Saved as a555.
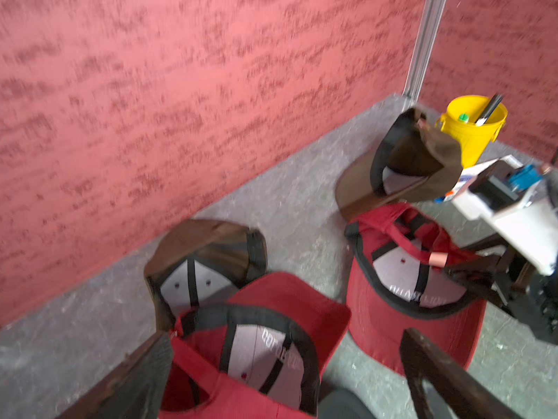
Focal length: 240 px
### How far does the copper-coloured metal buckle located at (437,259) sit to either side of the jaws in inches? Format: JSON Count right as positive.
{"right_in": 8.3}

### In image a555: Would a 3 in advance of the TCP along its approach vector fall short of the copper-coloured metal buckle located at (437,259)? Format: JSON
{"result": true}

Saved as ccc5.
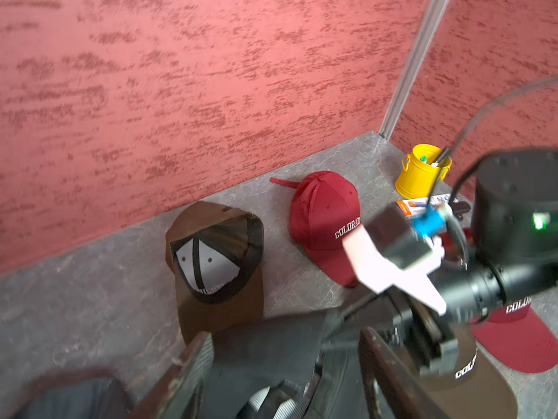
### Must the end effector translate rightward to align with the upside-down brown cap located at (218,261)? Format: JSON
{"result": false}

